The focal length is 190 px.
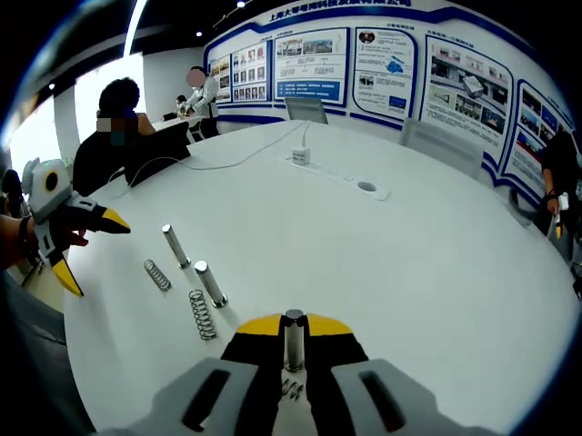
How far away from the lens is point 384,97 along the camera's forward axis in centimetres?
149.2

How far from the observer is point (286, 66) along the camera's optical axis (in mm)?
1969

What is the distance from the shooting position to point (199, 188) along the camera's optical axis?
35.4 cm

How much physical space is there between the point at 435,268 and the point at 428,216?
136mm

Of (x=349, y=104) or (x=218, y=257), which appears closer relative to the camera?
(x=218, y=257)

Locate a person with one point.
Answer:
[119, 127]

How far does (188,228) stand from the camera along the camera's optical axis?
0.843 feet

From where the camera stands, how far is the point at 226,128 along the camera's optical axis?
11.680ft

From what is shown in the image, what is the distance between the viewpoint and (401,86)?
4.244 ft

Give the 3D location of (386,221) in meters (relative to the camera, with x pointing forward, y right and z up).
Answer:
(0.281, 0.147, 0.006)

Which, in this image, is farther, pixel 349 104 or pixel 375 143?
pixel 349 104

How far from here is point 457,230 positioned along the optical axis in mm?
268

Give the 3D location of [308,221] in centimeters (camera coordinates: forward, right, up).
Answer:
(27.6, 2.0, 0.5)

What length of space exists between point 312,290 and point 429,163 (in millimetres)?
713

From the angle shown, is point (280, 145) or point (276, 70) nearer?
point (280, 145)

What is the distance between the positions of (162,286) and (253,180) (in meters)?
0.268

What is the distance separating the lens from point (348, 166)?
17.75 inches

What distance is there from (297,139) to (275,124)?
0.342 m

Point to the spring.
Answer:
(291,390)
